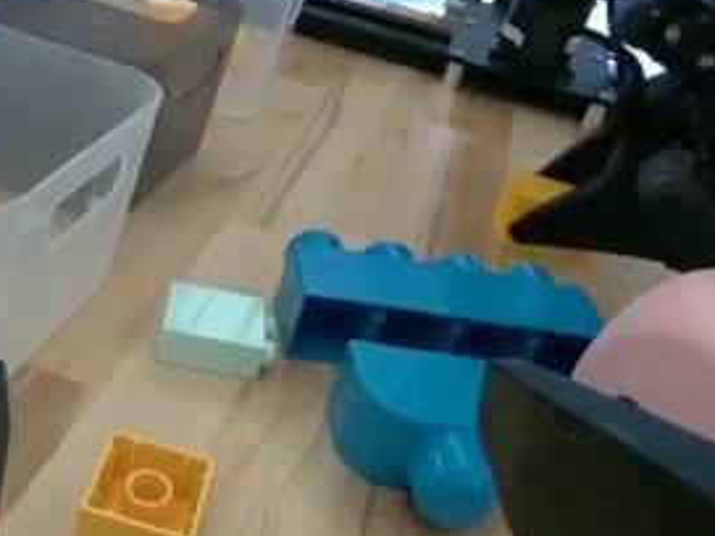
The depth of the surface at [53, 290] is 289 mm.
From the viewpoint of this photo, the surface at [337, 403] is 305 mm away.
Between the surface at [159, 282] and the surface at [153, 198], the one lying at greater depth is the surface at [153, 198].
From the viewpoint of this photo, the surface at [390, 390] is 291 mm away.
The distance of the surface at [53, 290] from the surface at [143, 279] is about 70 mm.
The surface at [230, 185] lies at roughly 452 mm from the camera.
